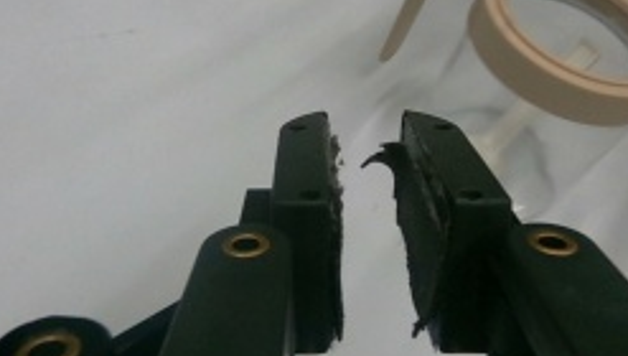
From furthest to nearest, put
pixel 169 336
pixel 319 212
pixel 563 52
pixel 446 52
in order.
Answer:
1. pixel 446 52
2. pixel 563 52
3. pixel 319 212
4. pixel 169 336

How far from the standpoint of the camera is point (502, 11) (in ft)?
0.660

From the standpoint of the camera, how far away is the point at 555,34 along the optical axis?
214mm

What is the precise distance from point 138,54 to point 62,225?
101 mm

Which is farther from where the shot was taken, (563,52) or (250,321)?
(563,52)

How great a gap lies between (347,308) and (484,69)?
10.8 cm

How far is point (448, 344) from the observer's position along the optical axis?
0.083m

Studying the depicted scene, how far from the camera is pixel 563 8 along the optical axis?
222 millimetres

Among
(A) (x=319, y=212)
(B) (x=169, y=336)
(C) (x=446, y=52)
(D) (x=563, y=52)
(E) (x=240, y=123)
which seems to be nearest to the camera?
(B) (x=169, y=336)

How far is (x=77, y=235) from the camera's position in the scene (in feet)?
0.712

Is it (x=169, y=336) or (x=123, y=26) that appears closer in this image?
(x=169, y=336)

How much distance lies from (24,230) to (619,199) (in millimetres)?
282

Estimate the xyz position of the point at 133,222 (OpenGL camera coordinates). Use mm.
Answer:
(-73, -18, -225)

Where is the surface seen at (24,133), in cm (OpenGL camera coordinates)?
(-12.5, 1.9, -23.9)

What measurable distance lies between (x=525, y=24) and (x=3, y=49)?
0.772 ft

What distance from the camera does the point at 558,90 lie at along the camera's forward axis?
0.189m

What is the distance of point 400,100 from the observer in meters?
0.298

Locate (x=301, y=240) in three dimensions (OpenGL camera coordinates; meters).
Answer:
(-0.002, -0.009, -0.082)

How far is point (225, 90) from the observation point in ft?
0.906

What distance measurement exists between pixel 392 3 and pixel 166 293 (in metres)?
0.232

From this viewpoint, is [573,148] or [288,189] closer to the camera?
[288,189]

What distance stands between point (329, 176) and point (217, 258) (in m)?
0.024

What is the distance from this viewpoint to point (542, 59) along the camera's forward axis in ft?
0.623
